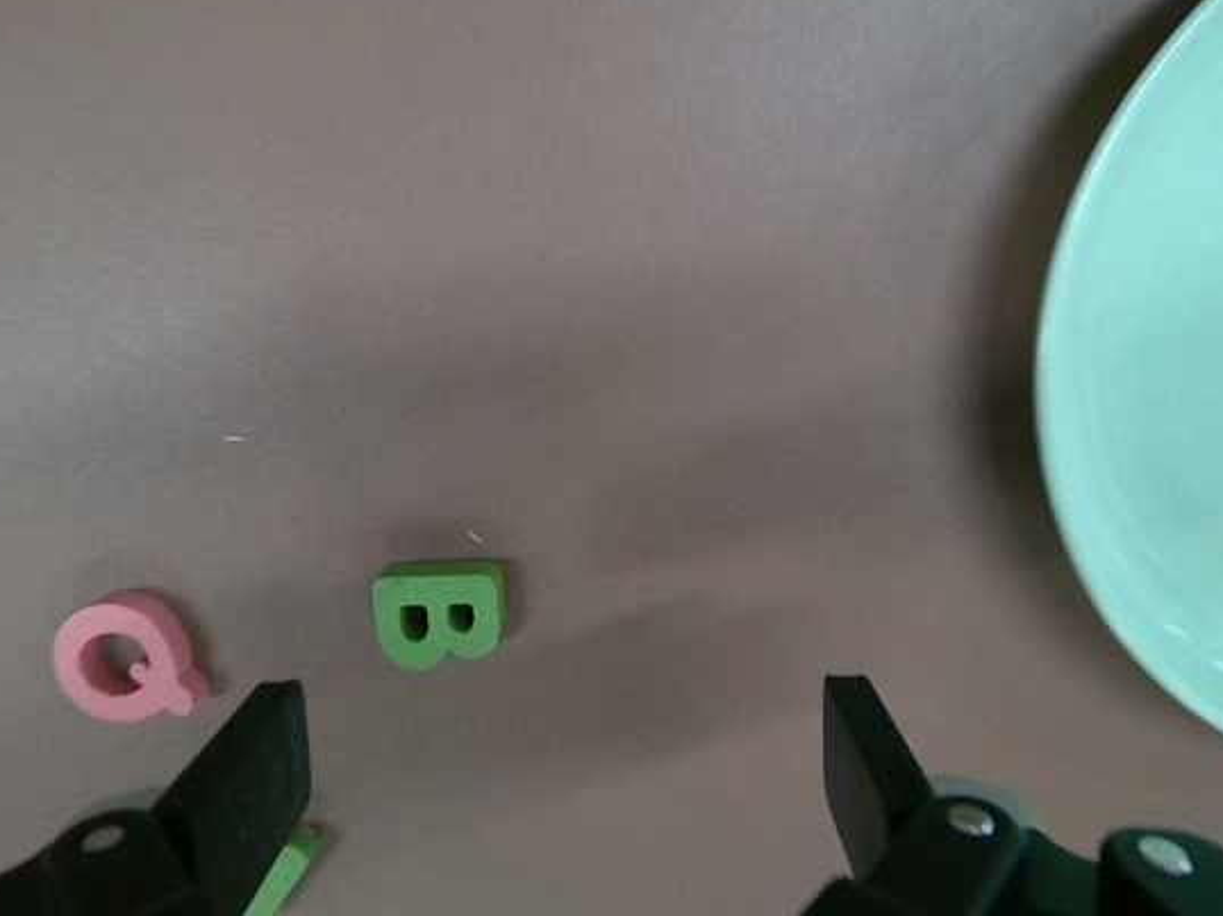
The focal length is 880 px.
1. If this photo were rotated 90 degrees clockwise, would the pale green plate at (1192, 346) end up nearer the top or bottom?
A. top
B. bottom
B.
2. To keep a napkin apart from the pale green plate at (1192, 346), which side of the photo, left or right, should it be placed on?
A. right
B. left
B.
